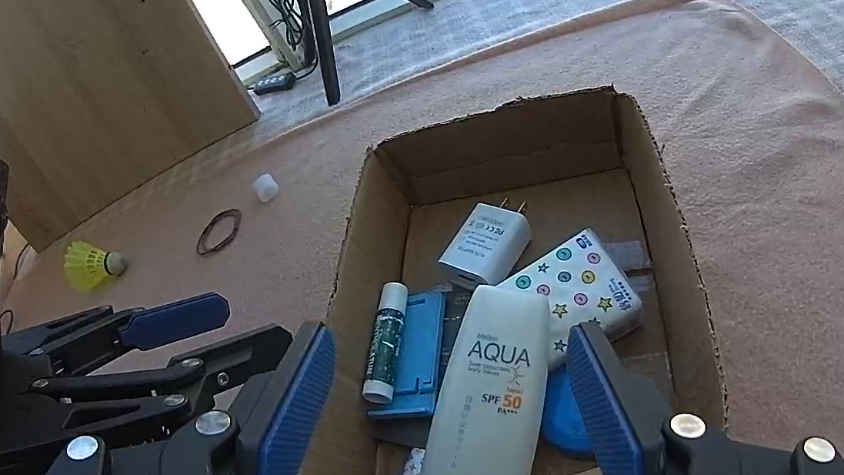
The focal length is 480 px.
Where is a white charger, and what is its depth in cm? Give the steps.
Location: (483, 242)
Edge pixels: (465, 280), (509, 210)
Apparent size = sqrt((509 - 465)^2 + (280 - 210)^2) = 83 px
Physical size ≈ 4.8 cm
Distance = focal length * physical size / apparent size = 480 * 4.8 / 83 = 27.8 cm
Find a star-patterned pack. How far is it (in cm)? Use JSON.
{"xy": [582, 290], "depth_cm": 22.4}
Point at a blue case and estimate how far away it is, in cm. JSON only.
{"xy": [415, 351], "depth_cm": 25.2}
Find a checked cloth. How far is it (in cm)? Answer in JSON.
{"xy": [830, 4], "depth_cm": 33.6}
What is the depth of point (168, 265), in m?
0.426
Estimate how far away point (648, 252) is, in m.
0.253
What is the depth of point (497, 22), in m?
0.493
